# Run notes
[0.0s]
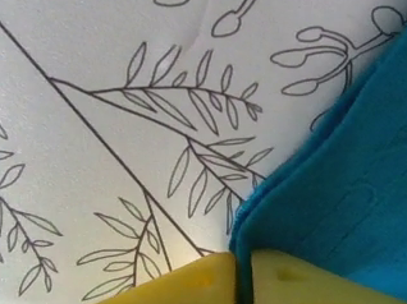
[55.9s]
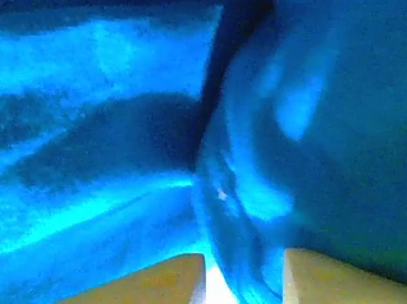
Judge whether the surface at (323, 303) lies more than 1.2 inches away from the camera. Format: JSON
{"answer": true}
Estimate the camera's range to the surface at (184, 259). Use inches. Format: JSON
{"answer_in": 3.5}
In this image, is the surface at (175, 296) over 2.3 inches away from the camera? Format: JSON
{"answer": true}
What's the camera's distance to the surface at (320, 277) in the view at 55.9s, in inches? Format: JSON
{"answer_in": 3.1}
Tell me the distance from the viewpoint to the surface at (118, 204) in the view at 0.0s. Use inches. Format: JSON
{"answer_in": 3.5}
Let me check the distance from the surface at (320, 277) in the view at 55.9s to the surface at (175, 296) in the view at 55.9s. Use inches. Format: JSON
{"answer_in": 0.9}
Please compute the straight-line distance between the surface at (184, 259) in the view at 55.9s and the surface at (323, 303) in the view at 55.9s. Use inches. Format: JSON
{"answer_in": 1.0}
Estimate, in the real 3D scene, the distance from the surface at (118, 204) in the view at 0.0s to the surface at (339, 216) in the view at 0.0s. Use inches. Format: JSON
{"answer_in": 1.6}
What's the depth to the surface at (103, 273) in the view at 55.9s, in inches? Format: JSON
{"answer_in": 4.6}
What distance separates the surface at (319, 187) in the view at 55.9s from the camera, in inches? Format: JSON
{"answer_in": 3.2}
